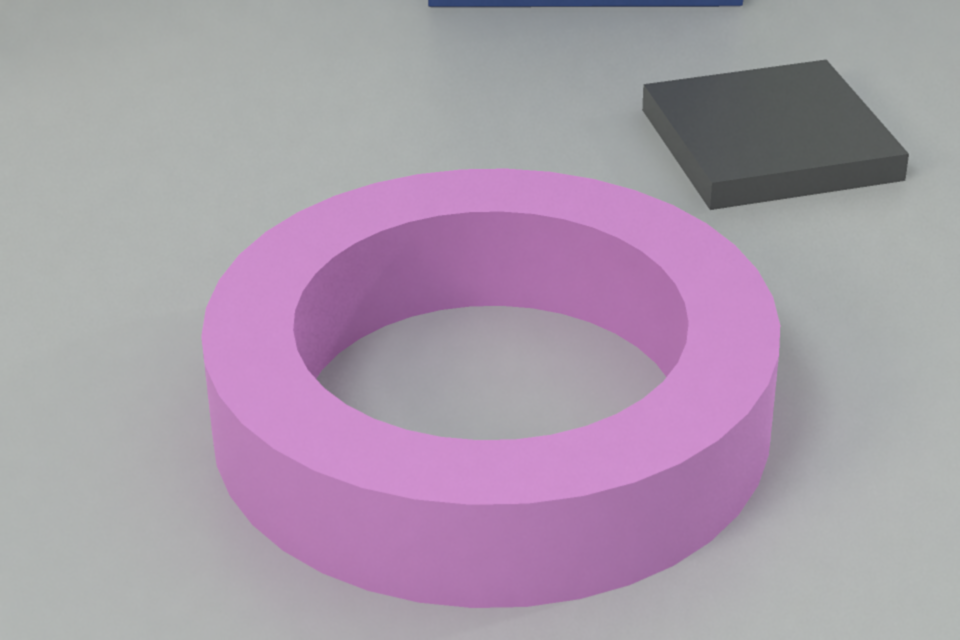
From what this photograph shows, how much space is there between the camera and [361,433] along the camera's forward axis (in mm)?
346

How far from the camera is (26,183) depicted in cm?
46.3

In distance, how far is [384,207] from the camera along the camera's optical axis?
0.41 meters

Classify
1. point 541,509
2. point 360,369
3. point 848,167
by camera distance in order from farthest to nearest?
point 848,167 → point 360,369 → point 541,509

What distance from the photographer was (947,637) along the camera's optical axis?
1.107 ft

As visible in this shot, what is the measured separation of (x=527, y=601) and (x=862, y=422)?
0.09 metres

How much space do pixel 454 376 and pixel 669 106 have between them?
112 mm

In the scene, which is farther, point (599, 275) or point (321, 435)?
point (599, 275)

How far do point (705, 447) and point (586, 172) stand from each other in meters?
0.14

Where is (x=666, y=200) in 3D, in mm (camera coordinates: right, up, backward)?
(44, 28, -455)

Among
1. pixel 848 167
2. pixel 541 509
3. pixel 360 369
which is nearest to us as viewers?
pixel 541 509

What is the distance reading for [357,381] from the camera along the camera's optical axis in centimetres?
39.9

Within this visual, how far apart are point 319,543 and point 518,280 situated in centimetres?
9.1

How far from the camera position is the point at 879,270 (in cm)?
43.0

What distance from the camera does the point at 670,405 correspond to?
35.2 centimetres

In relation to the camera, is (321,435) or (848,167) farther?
(848,167)

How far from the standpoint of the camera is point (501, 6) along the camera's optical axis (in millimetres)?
537

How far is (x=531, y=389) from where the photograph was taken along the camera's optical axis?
0.40 meters

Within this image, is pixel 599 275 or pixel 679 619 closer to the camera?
pixel 679 619

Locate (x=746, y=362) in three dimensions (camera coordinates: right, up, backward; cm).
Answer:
(5.0, -0.8, -36.3)

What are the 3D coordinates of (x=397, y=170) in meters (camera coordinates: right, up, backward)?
(-0.020, 0.036, -0.467)

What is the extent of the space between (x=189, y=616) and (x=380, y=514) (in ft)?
0.13

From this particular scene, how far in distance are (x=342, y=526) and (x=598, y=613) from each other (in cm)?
4.8
